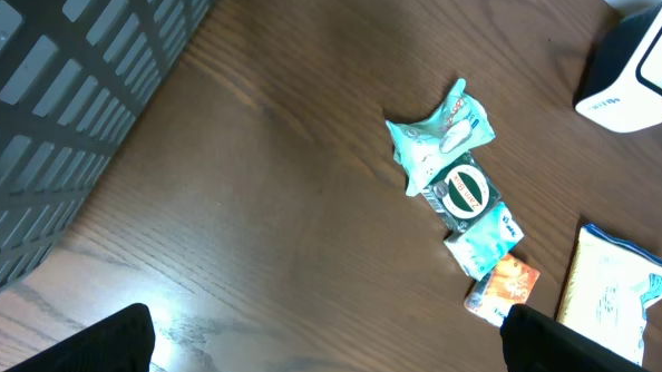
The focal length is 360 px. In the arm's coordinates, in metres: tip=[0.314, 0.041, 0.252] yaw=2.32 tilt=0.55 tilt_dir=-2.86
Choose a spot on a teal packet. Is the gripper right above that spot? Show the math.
Teal packet: pixel (431, 140)
Going straight down, the gripper lands at: (251, 240)
Error right in the picture ≈ 0.170 m
Error up in the picture ≈ 0.099 m
Picture right, in the arm's axes = (cos(yaw), sin(yaw)) = (cos(2.32), sin(2.32)) = (-0.681, 0.732)
Picture up, in the arm's axes = (-sin(yaw), cos(yaw)) = (-0.732, -0.681)
Move = error right * picture right + error up * picture up = 0.170 * (-0.681, 0.732) + 0.099 * (-0.732, -0.681) = (-0.188, 0.057) m
Target = tip + move = (0.314, 0.041) + (-0.188, 0.057) = (0.126, 0.098) m
Length of the move = sqrt((-0.188)^2 + 0.057^2) = 0.196 m
Lined up (within 0.02 m)? 0.196 >= 0.02, so no
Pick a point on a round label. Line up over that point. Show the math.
Round label: pixel (467, 197)
Going straight down, the gripper lands at: (251, 240)
Error right in the picture ≈ 0.217 m
Error up in the picture ≈ 0.044 m
Picture right, in the arm's axes = (cos(yaw), sin(yaw)) = (cos(2.32), sin(2.32)) = (-0.681, 0.732)
Picture up, in the arm's axes = (-sin(yaw), cos(yaw)) = (-0.732, -0.681)
Move = error right * picture right + error up * picture up = 0.217 * (-0.681, 0.732) + 0.044 * (-0.732, -0.681) = (-0.180, 0.129) m
Target = tip + move = (0.314, 0.041) + (-0.180, 0.129) = (0.134, 0.170) m
Length of the move = sqrt((-0.180)^2 + 0.129^2) = 0.221 m
Lined up before moving (within 0.02 m)? 0.221 >= 0.02, so no
